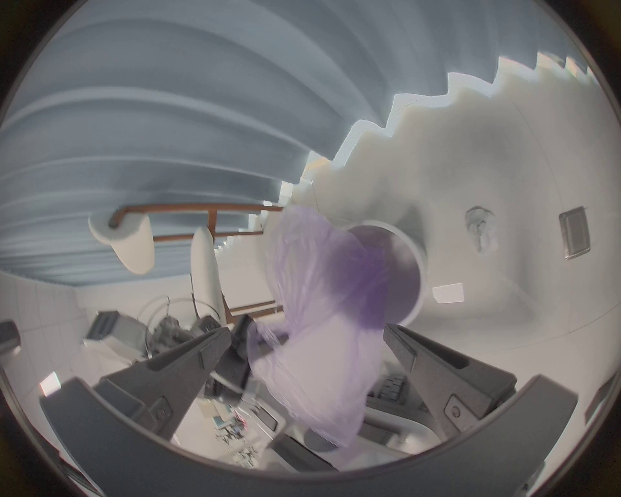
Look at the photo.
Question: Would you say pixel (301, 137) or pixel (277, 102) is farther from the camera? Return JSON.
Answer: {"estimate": "pixel (301, 137)"}

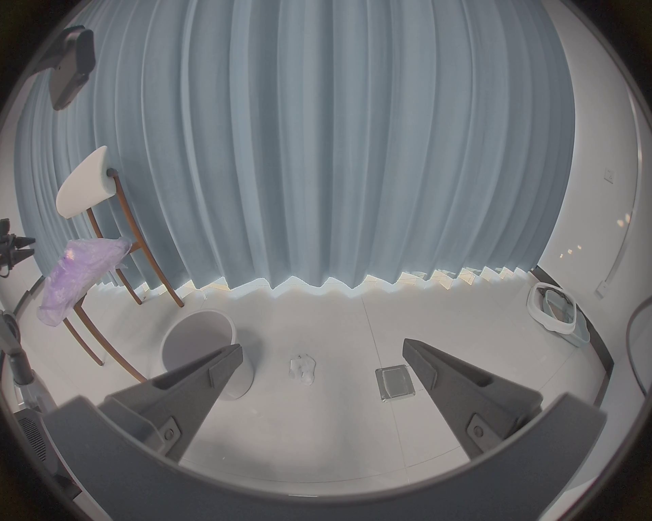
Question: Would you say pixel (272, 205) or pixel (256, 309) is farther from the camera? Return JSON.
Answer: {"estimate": "pixel (256, 309)"}

